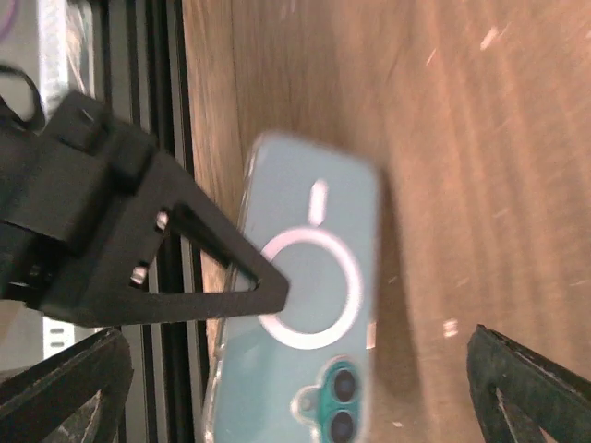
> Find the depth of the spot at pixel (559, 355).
6.8 in
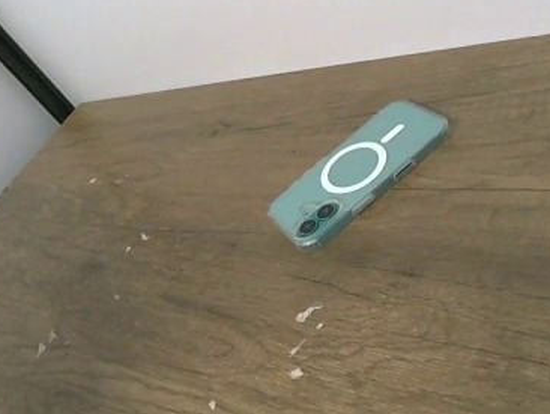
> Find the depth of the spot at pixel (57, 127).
38.9 in
